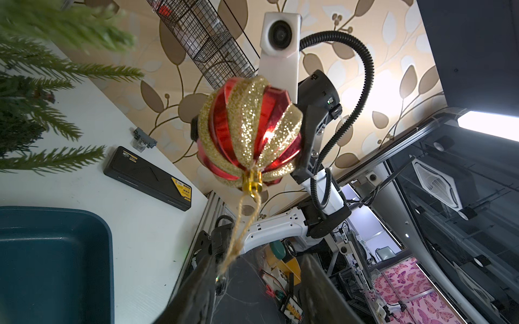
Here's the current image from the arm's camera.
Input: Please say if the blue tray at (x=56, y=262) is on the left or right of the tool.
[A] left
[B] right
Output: A
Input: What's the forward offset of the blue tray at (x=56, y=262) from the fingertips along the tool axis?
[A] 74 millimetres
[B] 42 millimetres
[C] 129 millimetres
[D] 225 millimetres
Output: C
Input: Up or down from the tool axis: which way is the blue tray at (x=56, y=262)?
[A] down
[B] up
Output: A
